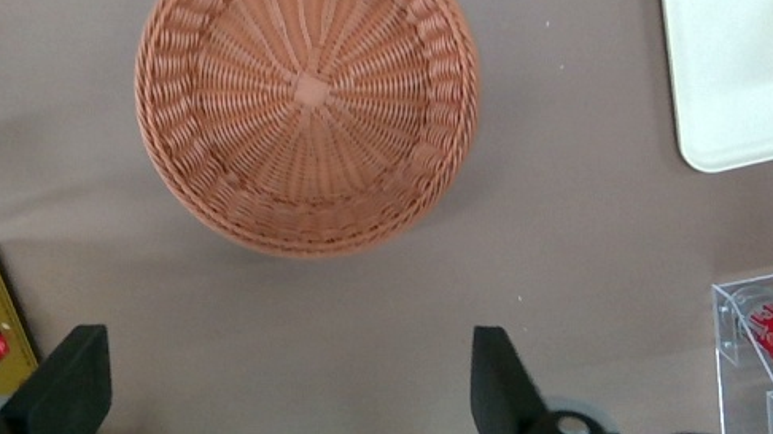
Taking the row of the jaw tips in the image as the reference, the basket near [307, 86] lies above it.
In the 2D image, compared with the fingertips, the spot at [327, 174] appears higher.
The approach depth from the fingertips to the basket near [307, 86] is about 0.41 m.
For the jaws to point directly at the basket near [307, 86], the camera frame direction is up.
